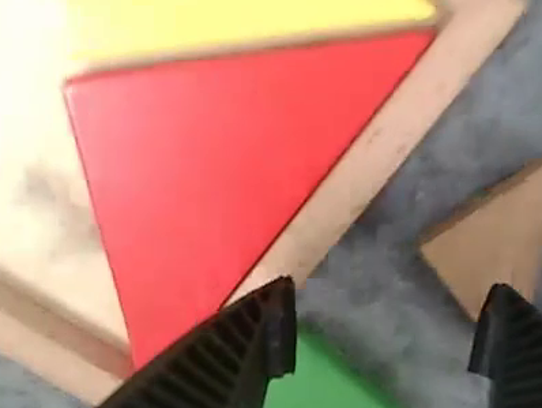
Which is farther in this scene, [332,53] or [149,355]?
[149,355]

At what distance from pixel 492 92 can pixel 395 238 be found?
0.121 feet

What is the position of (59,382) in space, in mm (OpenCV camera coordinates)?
(-46, 39, 140)

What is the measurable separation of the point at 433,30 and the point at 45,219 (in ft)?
0.286

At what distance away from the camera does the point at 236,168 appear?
0.398ft

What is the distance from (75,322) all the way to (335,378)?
59mm

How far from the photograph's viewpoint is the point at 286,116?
0.118 m

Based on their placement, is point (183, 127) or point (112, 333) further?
point (112, 333)

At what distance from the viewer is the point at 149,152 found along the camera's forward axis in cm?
12.1

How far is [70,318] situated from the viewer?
14.1 cm

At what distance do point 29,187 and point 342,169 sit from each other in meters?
0.064

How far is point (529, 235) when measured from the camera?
4.89 inches

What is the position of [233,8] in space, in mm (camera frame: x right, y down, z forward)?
(-7, -35, 112)

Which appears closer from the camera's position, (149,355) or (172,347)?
(172,347)

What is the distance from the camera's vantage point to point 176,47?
11.6 centimetres

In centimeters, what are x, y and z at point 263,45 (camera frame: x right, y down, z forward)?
(-0.1, -2.9, 11.4)

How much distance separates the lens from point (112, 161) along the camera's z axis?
0.122 metres

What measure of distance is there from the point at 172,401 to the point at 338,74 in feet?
0.207

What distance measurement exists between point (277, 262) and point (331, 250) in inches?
0.55

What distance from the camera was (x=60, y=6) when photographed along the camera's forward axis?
11.7cm

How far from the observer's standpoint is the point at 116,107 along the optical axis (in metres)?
0.118
